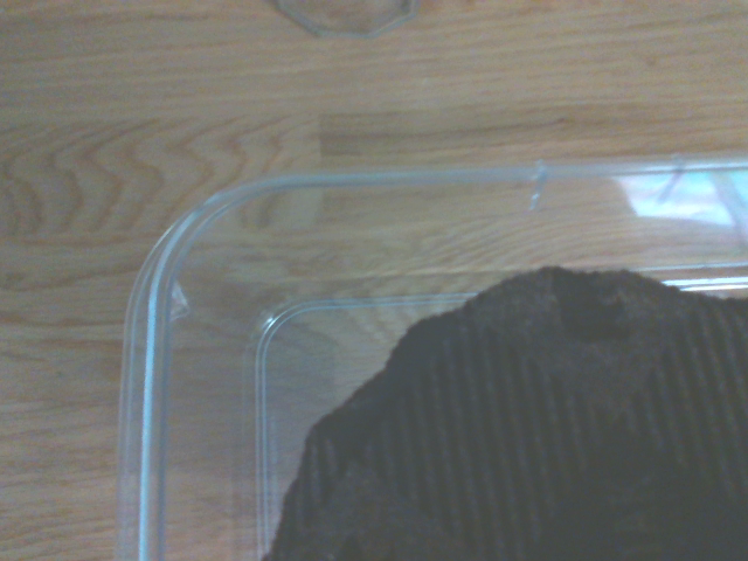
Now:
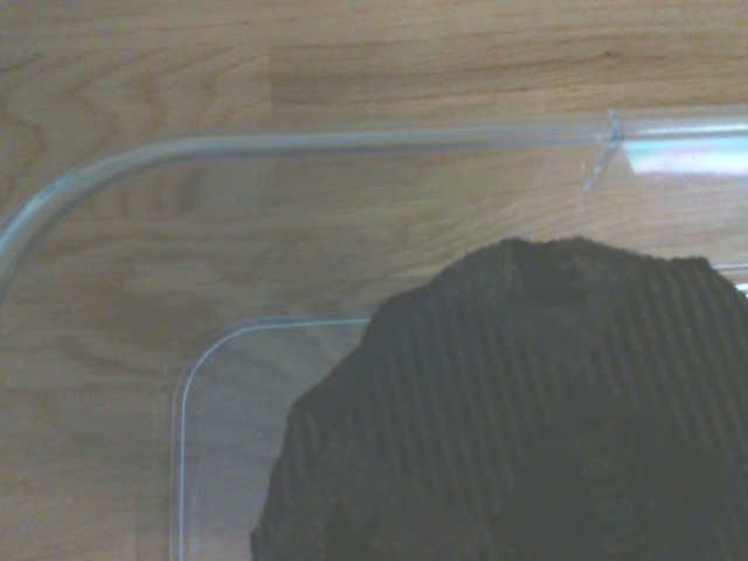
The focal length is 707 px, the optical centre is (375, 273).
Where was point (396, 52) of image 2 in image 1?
[410, 117]
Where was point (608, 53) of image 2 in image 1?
[561, 119]
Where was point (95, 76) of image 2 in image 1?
[196, 134]
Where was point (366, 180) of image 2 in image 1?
[389, 207]
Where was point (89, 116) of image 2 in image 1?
[193, 162]
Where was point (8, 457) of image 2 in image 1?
[141, 396]
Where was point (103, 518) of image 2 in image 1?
[208, 437]
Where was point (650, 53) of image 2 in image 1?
[591, 119]
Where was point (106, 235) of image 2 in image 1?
[207, 244]
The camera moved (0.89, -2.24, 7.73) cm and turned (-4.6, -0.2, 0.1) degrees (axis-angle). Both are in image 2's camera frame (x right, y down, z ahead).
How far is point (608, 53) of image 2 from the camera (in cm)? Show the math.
Same point in image 1: (561, 119)
Lens distortion: small
With the camera's turn undone = (561, 119) rotated by (4.6, 0.2, -0.1) degrees = (567, 58)
Shift in x = 567 − 608 = -41 px
Pixels from centre = 567 − 375 = 192 px
Depth = (focal length × move right − pixels from centre × move ahead) / shift = (707 × 0.89 − 192 × 7.73) / (-41) = (629.23 − 1484.16) / (-41) = -854.93 / (-41) = 20.9 cm
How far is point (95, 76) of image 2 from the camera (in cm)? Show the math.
Same point in image 1: (196, 134)
Lens distortion: small
With the camera's turn undone = (196, 134) rotated by (4.6, 0.2, -0.1) degrees = (195, 74)
Shift in x = 195 − 95 = 100 px
Pixels from centre = 195 − 375 = -180 px
Depth = (focal length × move right − pixels from centre × move ahead) / shift = (707 × 0.89 − (-180) × 7.73) / 100 = (629.23 − (-1391.4)) / 100 = 2020.63 / 100 = 20.2 cm
